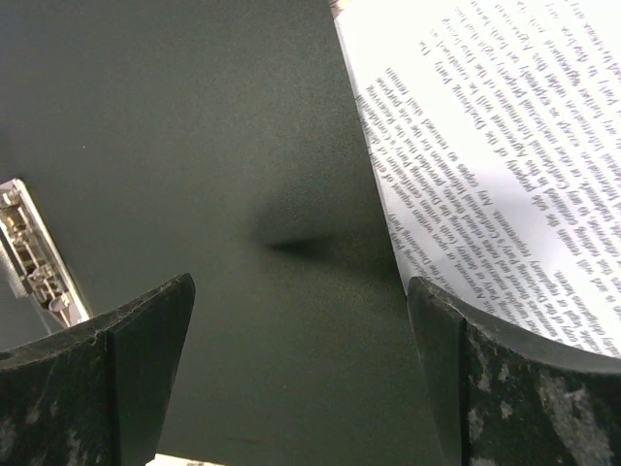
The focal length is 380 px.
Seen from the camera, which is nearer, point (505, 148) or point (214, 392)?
point (505, 148)

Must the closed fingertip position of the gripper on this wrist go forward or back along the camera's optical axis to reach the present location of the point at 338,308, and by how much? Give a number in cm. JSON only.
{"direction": "forward", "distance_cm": 1.9}

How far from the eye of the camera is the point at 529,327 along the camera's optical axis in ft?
0.46

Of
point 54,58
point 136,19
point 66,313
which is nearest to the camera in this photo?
point 136,19

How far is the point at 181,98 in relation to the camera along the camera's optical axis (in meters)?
0.16

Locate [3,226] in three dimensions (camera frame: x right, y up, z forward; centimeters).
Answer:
(-19.1, 0.6, 23.1)

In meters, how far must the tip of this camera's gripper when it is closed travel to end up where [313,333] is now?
0.04

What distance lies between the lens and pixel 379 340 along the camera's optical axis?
6.55 inches

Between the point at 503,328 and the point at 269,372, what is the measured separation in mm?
137

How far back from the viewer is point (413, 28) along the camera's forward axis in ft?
0.39

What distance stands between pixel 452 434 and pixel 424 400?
0.07 meters

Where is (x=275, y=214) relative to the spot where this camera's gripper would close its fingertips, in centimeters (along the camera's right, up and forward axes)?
(-1.1, 2.9, 1.4)

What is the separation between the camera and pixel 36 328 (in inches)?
10.42

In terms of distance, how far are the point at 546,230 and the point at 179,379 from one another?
8.18 inches

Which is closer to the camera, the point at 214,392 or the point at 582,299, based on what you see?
the point at 582,299

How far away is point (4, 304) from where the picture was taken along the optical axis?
0.27m

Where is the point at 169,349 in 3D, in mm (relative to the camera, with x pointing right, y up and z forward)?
(-48, -38, 125)

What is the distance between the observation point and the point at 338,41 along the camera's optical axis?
0.425 ft

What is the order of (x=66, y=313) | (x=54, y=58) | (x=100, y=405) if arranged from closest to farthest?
1. (x=100, y=405)
2. (x=54, y=58)
3. (x=66, y=313)

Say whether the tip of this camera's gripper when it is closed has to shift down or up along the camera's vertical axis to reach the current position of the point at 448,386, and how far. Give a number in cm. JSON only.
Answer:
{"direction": "down", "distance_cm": 2.2}

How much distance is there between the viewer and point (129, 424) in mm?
98

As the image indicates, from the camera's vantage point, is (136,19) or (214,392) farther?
(214,392)

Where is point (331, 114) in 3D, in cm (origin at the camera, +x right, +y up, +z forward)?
(0.7, 4.5, 13.9)

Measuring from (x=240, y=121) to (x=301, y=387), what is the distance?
132 millimetres

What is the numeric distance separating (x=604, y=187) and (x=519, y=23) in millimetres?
56

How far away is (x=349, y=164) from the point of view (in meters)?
0.14

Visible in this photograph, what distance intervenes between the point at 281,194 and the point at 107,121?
0.307 ft
